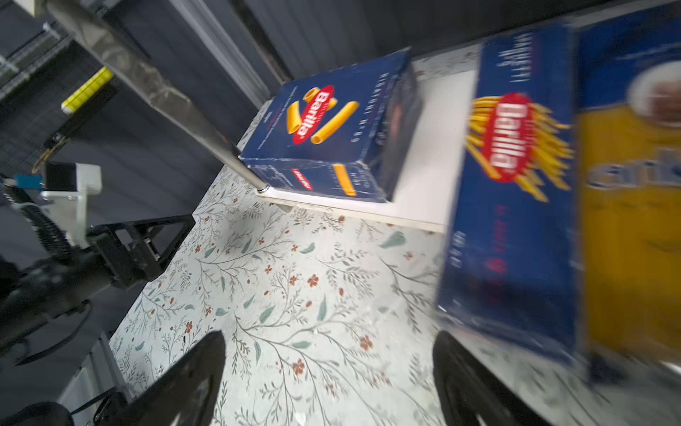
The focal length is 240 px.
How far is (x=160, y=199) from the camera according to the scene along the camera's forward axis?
0.62 metres

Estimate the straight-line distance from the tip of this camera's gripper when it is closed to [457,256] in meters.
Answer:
0.11

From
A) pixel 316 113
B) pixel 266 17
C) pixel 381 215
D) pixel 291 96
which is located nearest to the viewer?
pixel 381 215

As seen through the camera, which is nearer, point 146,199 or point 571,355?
point 571,355

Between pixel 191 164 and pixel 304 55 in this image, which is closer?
pixel 304 55

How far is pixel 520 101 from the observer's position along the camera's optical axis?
18.7 cm

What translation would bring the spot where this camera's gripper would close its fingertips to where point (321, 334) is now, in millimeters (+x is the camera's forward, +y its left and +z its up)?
(191, 7, -91)

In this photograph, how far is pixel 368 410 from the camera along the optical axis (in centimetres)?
22.6

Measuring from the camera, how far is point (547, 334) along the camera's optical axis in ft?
0.39

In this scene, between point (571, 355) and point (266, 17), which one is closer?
point (571, 355)

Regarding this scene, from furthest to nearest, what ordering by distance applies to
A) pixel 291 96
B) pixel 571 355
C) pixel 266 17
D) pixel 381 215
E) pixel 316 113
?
pixel 266 17 → pixel 291 96 → pixel 316 113 → pixel 381 215 → pixel 571 355

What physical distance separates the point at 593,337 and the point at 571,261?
0.130 feet

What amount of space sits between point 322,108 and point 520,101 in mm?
185

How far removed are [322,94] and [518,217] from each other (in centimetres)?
23.5

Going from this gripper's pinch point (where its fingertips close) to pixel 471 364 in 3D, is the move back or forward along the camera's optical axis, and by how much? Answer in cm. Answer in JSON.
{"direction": "back", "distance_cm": 1.9}

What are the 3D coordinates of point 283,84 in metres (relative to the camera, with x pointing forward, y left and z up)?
(0.365, 0.069, 0.177)

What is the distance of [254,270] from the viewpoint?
40.0cm

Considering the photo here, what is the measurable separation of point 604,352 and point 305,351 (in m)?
0.25

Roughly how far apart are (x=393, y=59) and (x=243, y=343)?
0.39 m

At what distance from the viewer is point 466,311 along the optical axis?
141 mm

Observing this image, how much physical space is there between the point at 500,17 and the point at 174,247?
1.970 feet

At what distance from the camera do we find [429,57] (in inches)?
17.98

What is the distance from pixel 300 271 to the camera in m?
0.35

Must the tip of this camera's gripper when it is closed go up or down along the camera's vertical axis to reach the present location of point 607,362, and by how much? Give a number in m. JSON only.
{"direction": "down", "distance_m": 0.024}

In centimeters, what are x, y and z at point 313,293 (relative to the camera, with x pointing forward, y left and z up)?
(32.1, 2.1, -10.7)

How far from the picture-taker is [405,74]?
249 mm

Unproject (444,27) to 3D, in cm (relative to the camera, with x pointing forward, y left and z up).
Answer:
(44.0, -21.6, 31.3)
